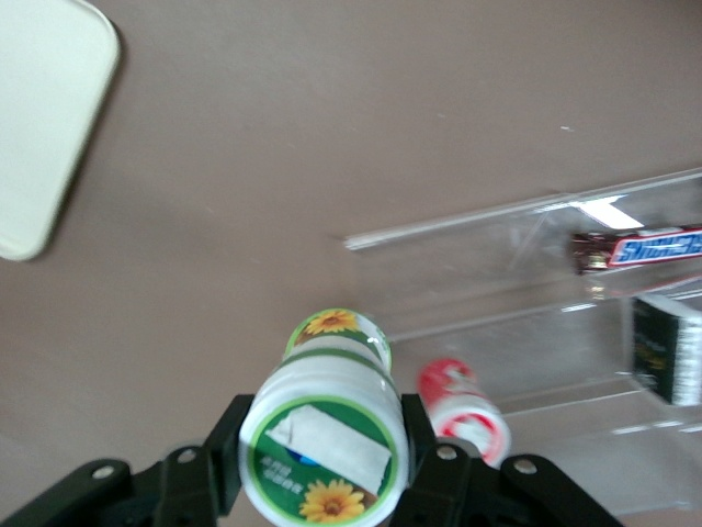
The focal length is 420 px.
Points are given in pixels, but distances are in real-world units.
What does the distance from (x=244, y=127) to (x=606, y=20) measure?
0.361m

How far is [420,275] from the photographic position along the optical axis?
1.468ft

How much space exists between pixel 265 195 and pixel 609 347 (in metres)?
0.394

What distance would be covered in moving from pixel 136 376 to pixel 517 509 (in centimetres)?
48.4

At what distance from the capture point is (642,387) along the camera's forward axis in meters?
0.346

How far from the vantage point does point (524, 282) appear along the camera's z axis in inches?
17.59

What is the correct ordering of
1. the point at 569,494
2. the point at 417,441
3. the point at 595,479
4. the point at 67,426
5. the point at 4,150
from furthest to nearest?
the point at 67,426 → the point at 4,150 → the point at 595,479 → the point at 417,441 → the point at 569,494

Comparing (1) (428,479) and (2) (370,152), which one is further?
(2) (370,152)

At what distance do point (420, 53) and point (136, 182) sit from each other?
31.2 cm

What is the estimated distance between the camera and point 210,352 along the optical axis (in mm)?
470

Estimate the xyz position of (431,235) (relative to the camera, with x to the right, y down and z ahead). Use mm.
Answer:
(78, -30, 439)

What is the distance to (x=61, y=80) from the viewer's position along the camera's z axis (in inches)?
16.04

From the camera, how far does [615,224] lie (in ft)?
1.420

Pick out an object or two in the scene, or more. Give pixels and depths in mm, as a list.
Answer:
- green gum (325, 435): 125 mm
- red-lidded bottle (464, 410): 291 mm

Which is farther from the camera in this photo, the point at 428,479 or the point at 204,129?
the point at 204,129

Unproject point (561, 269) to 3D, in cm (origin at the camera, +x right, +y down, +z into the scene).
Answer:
(21.6, 0.6, 44.3)

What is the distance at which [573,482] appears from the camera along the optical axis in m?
0.091

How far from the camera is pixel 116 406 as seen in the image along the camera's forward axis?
1.593 ft
